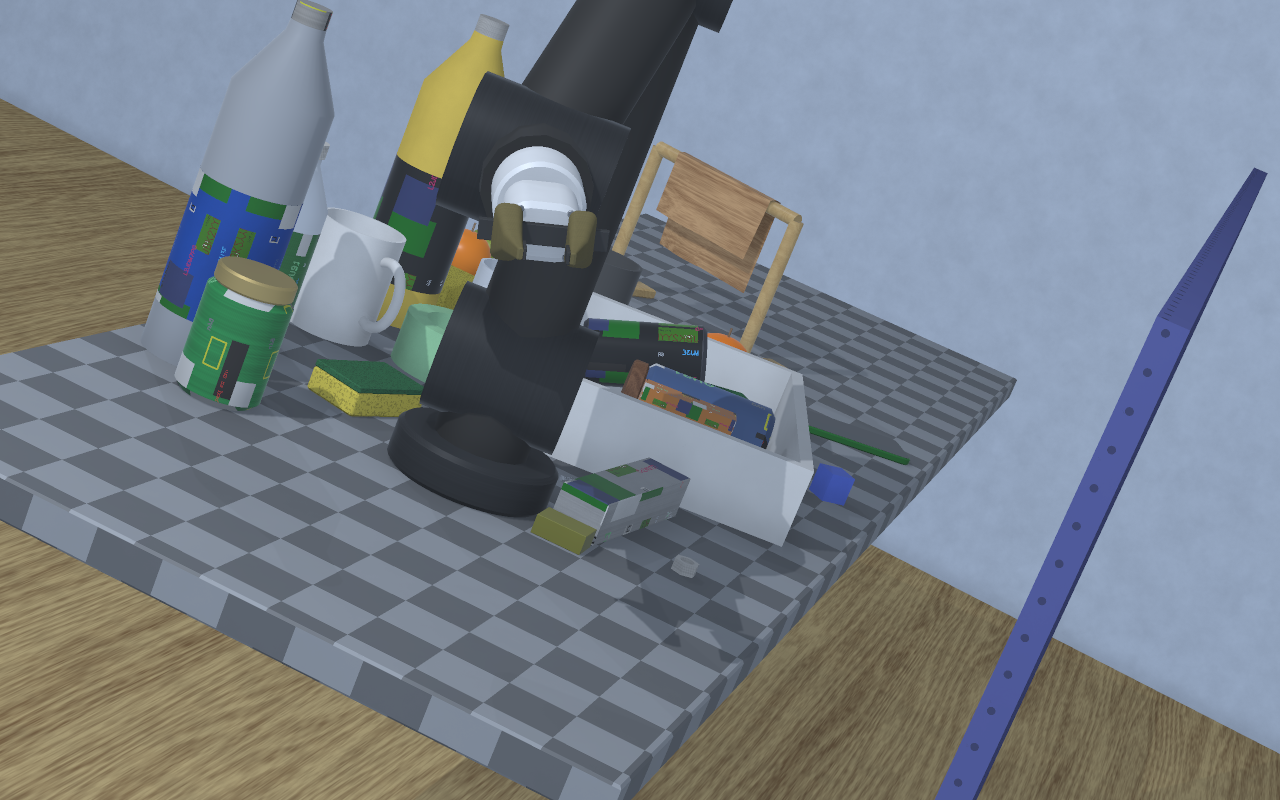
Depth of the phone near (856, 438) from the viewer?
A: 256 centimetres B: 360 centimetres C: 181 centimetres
A
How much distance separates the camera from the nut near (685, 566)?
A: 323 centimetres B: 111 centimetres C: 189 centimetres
C
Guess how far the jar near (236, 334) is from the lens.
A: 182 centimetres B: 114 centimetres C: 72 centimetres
A
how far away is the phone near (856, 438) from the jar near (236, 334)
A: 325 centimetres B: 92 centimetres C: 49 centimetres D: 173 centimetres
B
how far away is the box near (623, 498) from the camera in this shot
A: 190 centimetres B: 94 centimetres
A
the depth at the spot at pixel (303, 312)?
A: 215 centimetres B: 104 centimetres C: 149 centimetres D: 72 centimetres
A
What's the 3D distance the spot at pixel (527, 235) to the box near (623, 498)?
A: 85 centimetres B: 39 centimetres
B
